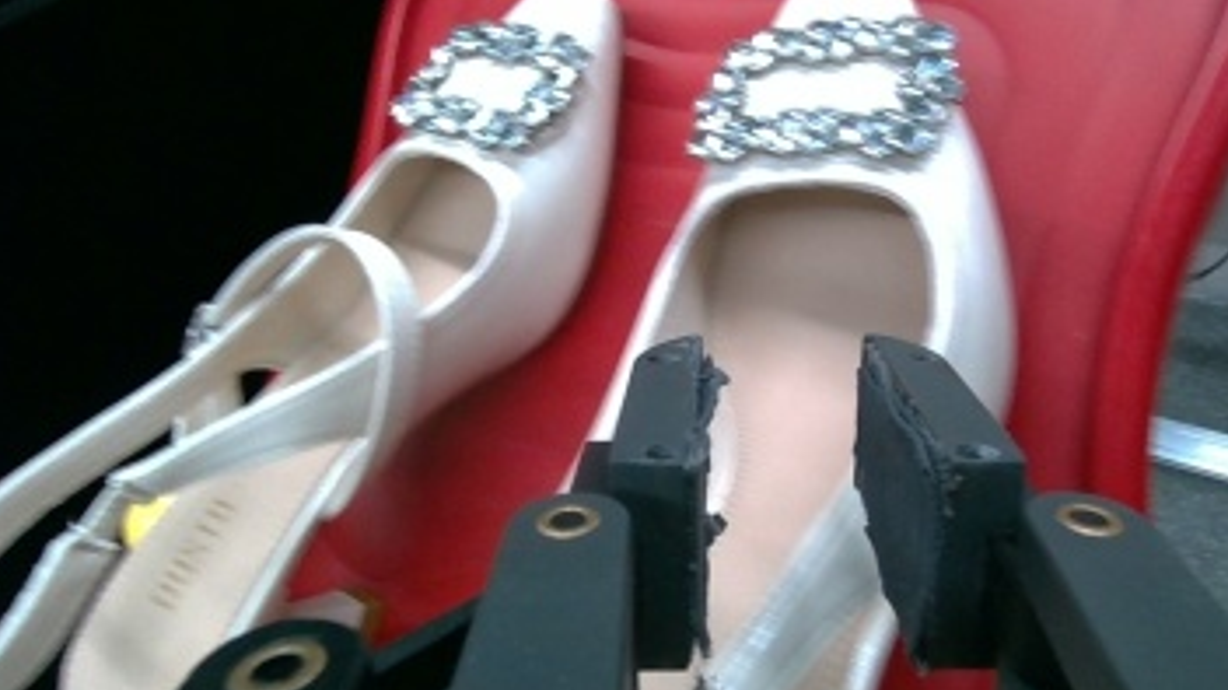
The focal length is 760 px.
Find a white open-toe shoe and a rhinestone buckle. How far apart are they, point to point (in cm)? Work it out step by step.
White open-toe shoe: pixel (393, 299), depth: about 17.7 cm
Rhinestone buckle: pixel (911, 43), depth: about 16.8 cm
Difference across the image: about 13.1 cm
Depth difference = 17.7 - 16.8 = 0.9 cm
Distance = sqrt(difference across the image^2 + depth difference^2) = sqrt(13.1^2 + 0.9^2) = 13.1 cm
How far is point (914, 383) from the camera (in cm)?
9.2
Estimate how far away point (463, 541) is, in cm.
23.5
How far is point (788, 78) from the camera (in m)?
0.18
